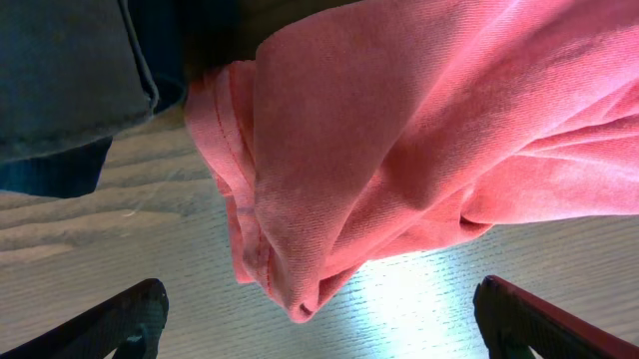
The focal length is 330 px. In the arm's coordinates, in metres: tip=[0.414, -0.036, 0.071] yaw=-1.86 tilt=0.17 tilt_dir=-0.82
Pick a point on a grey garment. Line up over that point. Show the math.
Grey garment: pixel (78, 91)
Spot straight below the gripper: (312, 247)
Offset right in the picture ≈ -0.044 m
Offset up in the picture ≈ 0.058 m
Picture right, in the arm's axes = (cos(yaw), sin(yaw)) = (cos(-1.86), sin(-1.86)) = (-0.285, -0.958)
Picture up, in the arm's axes = (-sin(yaw), cos(yaw)) = (0.958, -0.285)
Move = offset right × picture right + offset up × picture up = -0.044 × (-0.285, -0.958) + 0.058 × (0.958, -0.285) = (0.068, 0.026) m
Goal = tip + move = (0.414, -0.036) + (0.068, 0.026) = (0.482, -0.010) m
Length of the move = √(0.068² + 0.026²) = 0.073 m
Lined up before the move (within 0.02 m)? 0.073 ≥ 0.02, so no
